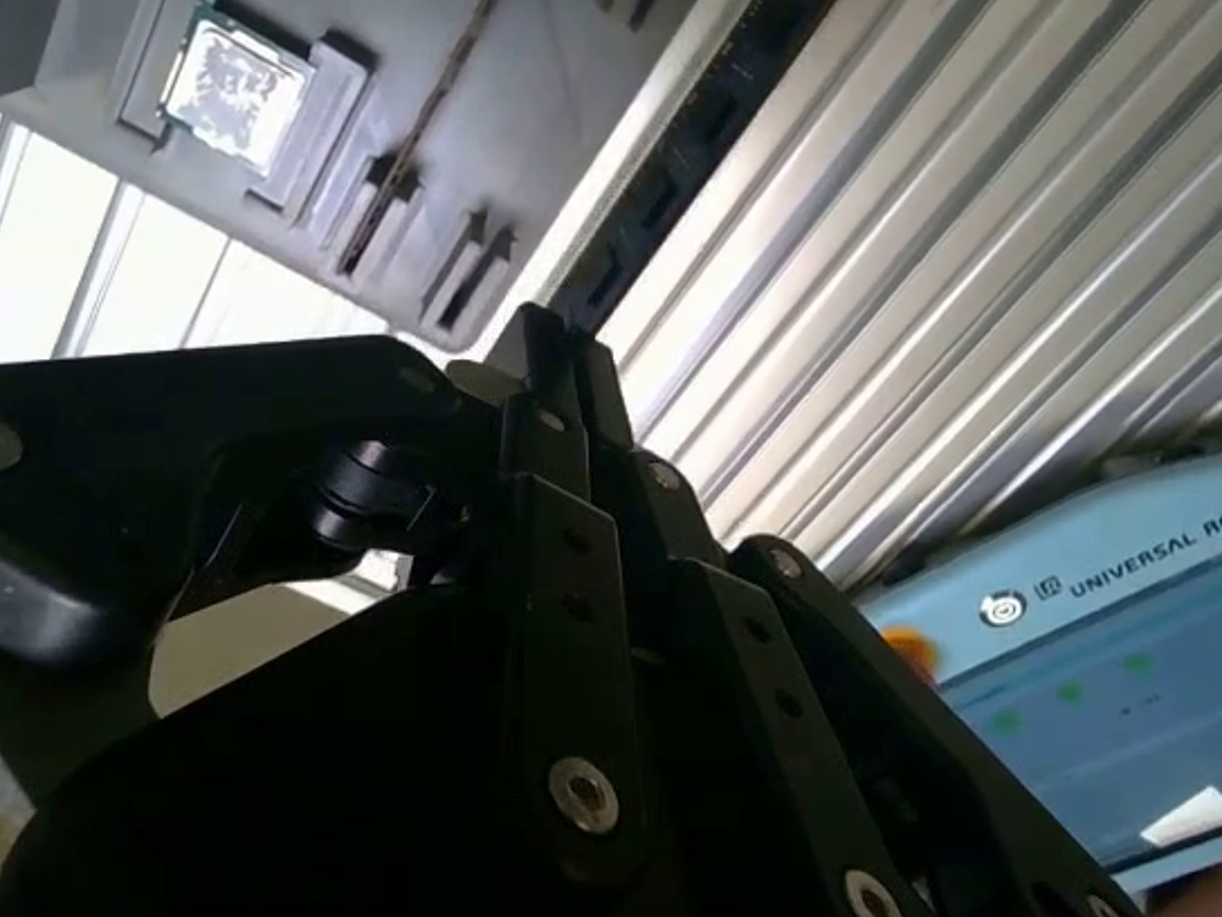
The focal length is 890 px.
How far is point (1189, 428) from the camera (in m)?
0.34
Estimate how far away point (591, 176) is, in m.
0.29
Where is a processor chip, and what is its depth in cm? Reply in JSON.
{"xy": [236, 86], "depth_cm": 26.1}
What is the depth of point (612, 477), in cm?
11.9
